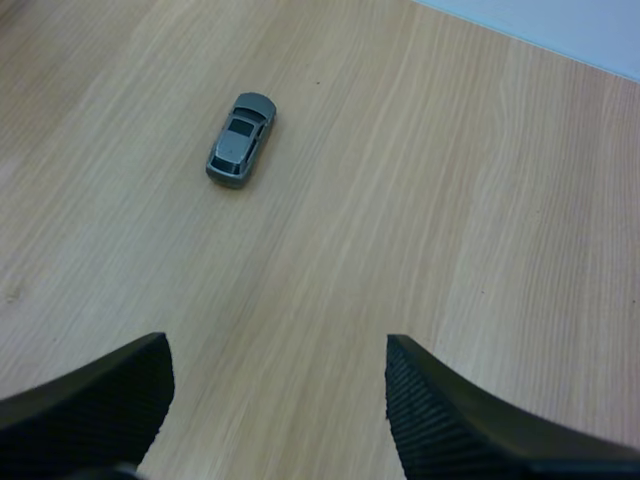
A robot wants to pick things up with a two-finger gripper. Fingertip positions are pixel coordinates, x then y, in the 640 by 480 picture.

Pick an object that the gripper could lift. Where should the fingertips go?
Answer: [[210, 132], [279, 153]]

